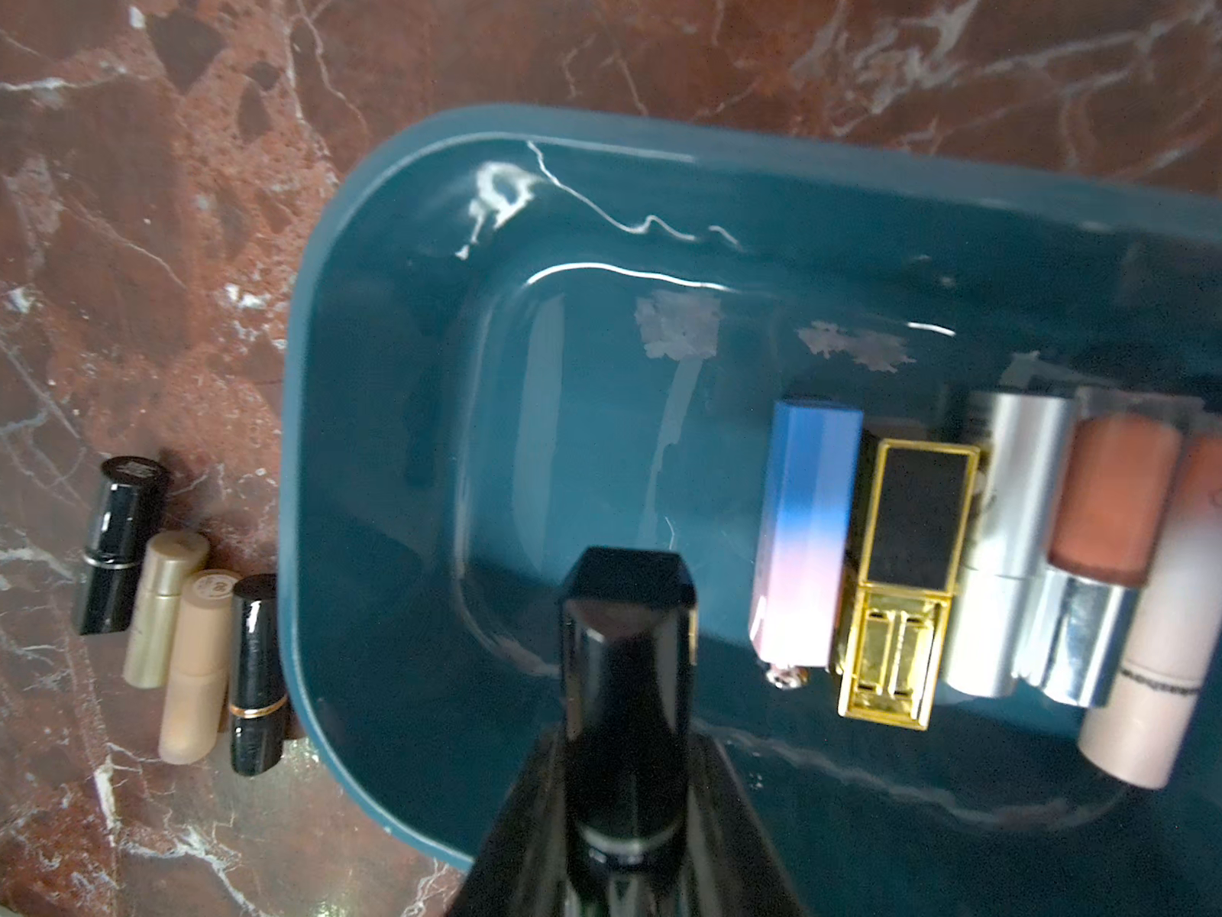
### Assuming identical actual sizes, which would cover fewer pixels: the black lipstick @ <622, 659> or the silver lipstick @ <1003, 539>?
The silver lipstick.

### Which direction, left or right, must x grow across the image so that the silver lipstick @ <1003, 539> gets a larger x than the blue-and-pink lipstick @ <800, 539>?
Right.

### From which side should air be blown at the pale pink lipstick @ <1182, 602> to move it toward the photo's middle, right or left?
Right.

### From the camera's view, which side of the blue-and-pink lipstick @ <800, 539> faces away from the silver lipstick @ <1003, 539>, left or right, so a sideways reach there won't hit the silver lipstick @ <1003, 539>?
Left.

